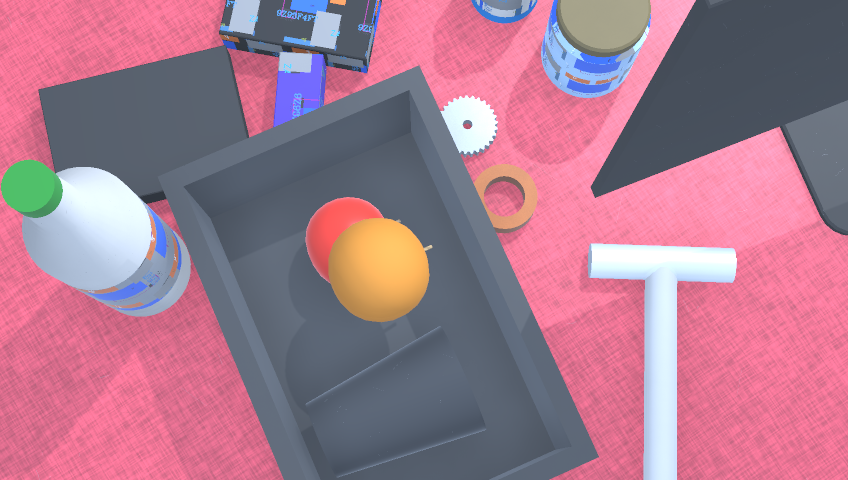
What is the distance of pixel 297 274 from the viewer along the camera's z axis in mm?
1032

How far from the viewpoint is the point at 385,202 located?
3.418ft

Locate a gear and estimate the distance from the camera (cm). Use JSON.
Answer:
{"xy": [476, 119], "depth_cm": 104.4}

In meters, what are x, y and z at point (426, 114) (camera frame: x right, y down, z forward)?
(0.002, -0.088, 0.933)

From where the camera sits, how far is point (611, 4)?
0.95 metres

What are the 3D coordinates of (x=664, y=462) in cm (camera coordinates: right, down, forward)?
(17.9, 16.5, 98.4)

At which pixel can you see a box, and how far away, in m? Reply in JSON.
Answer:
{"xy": [299, 85], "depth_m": 1.022}

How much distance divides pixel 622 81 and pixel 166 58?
1.199 ft

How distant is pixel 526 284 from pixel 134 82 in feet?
1.13

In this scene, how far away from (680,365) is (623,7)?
278mm

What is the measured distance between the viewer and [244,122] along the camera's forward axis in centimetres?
104.0

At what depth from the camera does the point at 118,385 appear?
102.0 cm

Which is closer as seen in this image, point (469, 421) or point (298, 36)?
point (469, 421)

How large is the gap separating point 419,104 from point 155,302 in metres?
0.25

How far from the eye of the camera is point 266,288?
40.55 inches

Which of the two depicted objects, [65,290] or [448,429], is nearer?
[448,429]

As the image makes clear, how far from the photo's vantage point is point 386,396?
0.94m

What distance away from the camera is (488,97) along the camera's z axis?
41.71 inches
